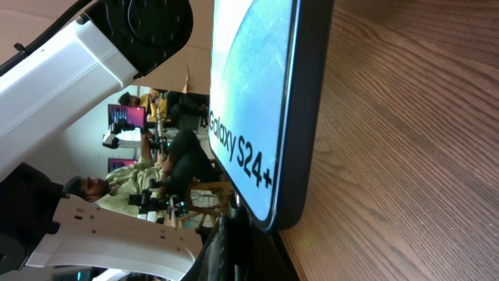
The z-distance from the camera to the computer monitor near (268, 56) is 5.5cm.
